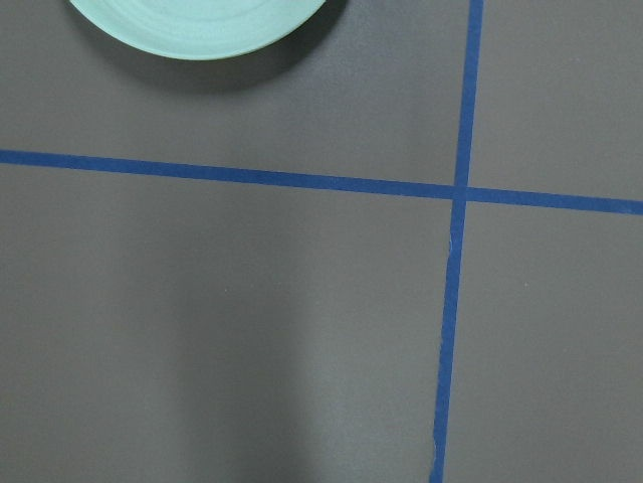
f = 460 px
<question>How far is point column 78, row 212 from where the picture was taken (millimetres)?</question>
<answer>About 347 millimetres.</answer>
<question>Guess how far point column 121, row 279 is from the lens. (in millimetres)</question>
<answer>I'd estimate 348 millimetres.</answer>
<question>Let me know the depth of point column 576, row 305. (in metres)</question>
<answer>The camera is 0.344 metres from point column 576, row 305.</answer>
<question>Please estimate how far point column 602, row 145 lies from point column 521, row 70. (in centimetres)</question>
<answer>The distance is about 8.1 centimetres.</answer>
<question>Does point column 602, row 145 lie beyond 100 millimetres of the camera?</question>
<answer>yes</answer>
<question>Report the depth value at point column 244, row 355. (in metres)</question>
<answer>Looks like 0.348 metres.</answer>
